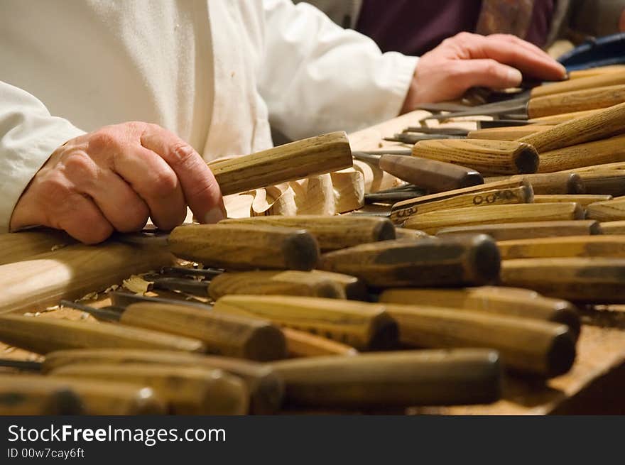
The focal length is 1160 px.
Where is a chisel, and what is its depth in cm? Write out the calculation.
Location: (240, 368)
Endpoints: (46, 355), (283, 385)
Span in the image = √((283 - 46)² + (385 - 355)²) = 239 px
True span ≈ 12.5 cm
Distance from the camera = focal length · true span / span in the image = 1160 · 12.5 / 239 = 60.7 cm
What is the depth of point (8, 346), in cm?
71.2
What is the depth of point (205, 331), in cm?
64.2
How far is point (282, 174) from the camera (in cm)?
85.8
